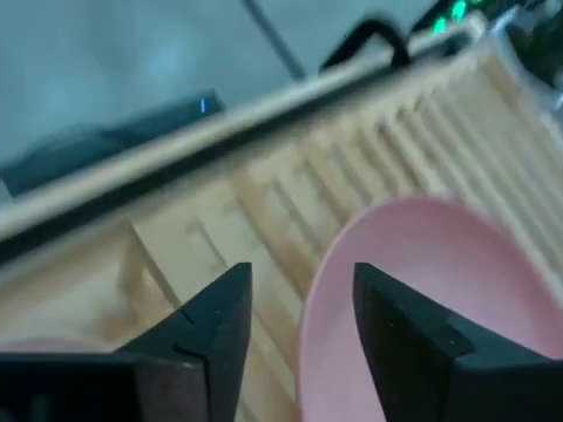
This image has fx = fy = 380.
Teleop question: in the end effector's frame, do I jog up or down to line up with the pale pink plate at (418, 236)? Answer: Down.
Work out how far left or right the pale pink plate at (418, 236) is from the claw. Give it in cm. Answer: Right 7.8 cm.
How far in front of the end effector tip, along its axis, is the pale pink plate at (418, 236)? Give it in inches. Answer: 4.6 in.
